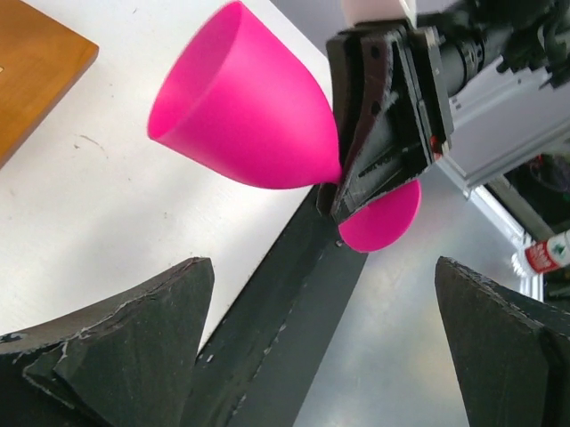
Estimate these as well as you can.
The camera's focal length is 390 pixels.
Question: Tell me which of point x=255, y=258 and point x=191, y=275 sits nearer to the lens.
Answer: point x=191, y=275

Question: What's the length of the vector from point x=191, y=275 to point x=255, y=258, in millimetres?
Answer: 355 mm

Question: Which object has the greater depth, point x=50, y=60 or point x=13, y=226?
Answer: point x=50, y=60

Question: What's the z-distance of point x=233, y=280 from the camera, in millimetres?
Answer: 456 mm

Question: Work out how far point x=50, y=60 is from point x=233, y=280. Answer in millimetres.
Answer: 306 mm

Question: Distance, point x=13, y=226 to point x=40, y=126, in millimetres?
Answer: 113 mm

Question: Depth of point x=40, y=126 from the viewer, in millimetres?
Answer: 422 mm

